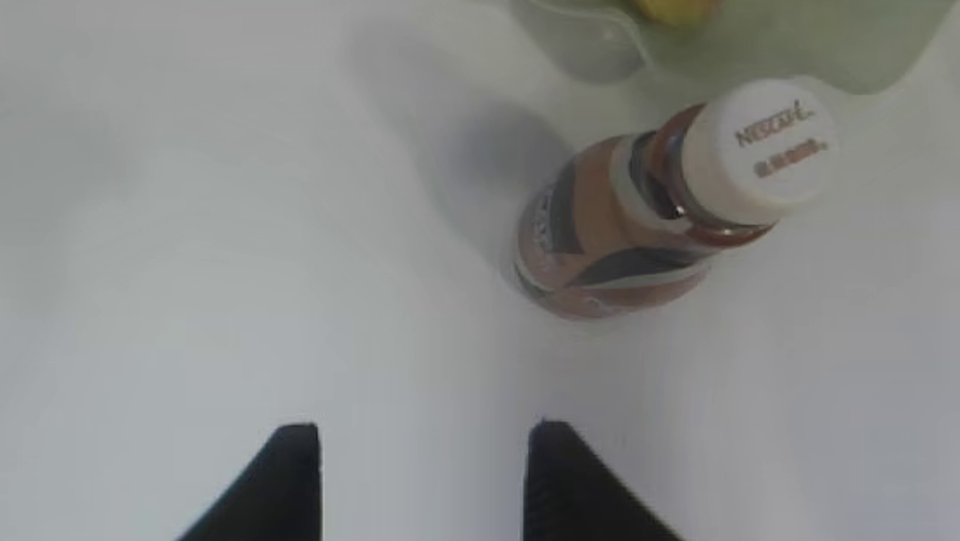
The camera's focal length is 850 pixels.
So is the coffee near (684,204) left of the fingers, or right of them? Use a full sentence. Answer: Relative to my fingers, the coffee near (684,204) is on my right.
